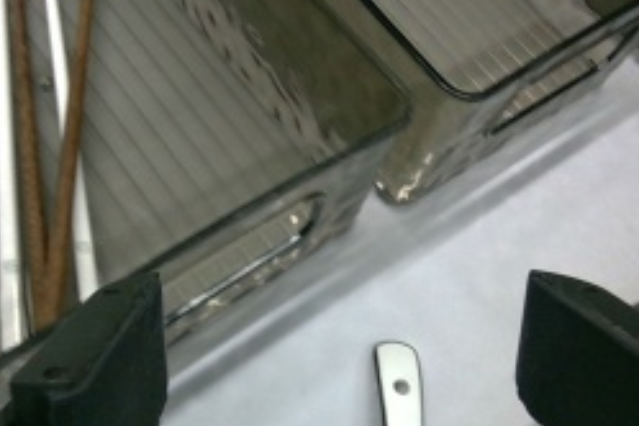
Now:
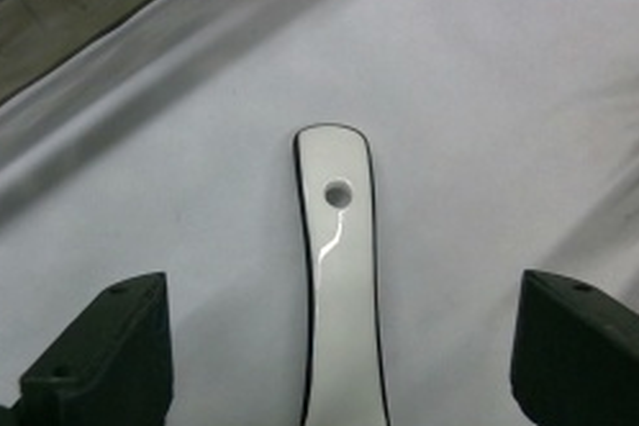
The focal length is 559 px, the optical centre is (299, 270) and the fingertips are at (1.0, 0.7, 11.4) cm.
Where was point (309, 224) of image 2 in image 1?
[384, 402]
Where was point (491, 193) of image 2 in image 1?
[491, 388]
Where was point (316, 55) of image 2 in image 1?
[386, 298]
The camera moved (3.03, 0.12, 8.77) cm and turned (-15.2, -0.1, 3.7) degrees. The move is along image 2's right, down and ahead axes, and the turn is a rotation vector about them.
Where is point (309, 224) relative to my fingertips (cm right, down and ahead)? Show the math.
Match in image 1: (384, 402)
Lens distortion: small
With the camera's turn undone = (384, 402) rotated by (15.2, 0.1, -3.7) degrees = (386, 246)
Parallax in x = 386 - 309 = 77 px
Pixels from centre = 386 - 299 = 87 px
Depth = (focal length × move right - pixels from centre × move ahead) / parallax = (559 × 3.03 - 87 × 8.77) / 77 = (1693.77 - 762.99) / 77 = 930.78 / 77 = 12.1 cm
Right of the camera = (x - centre x) × depth / focal length = (309 - 299) × 12.1 / 559 = 0.2 cm
Down from the camera = (y - centre y) × depth / focal length = (224 - 270) × 12.1 / 559 = -1.0 cm
Offset = (right, down, depth) - fingertips = (0.2, -1.0, 12.1) - (1.0, 0.7, 11.4) = (-0.8, -1.7, 0.7) cm
Between the fingers? maybe
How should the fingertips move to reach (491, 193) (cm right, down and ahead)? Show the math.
Match in image 1: (491, 388)
Lens distortion: small
With the camera's turn undone = (491, 388) rotated by (15.2, 0.1, -3.7) degrees = (491, 226)
Parallax in y = 226 - 193 = 33 px
Pixels from centre = 226 - 270 = -44 px
Depth = (focal length × move down - pixels from centre × move ahead) / parallax = (559 × 0.12 - (-44) × 8.77) / 33 = (67.08 - (-385.88)) / 33 = 452.96 / 33 = 13.7 cm
Right of the camera = (x - centre x) × depth / focal length = (491 - 299) × 13.7 / 559 = 4.7 cm
Down from the camera = (y - centre y) × depth / focal length = (193 - 270) × 13.7 / 559 = -1.9 cm
Offset = (right, down, depth) - fingertips = (4.7, -1.9, 13.7) - (1.0, 0.7, 11.4) = (3.7, -2.6, 2.3) cm
Between the fingers? no
